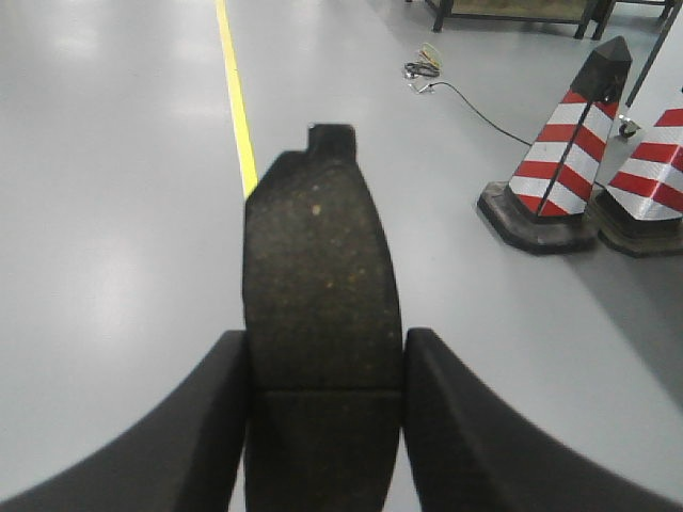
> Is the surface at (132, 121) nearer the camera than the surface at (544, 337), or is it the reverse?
surface at (544, 337)
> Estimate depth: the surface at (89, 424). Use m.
1.18
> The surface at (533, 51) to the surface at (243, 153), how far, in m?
2.36
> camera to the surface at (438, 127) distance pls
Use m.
2.53
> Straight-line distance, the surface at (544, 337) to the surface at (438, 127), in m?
1.37
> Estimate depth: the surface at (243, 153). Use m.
2.14
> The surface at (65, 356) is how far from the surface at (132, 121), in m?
1.21
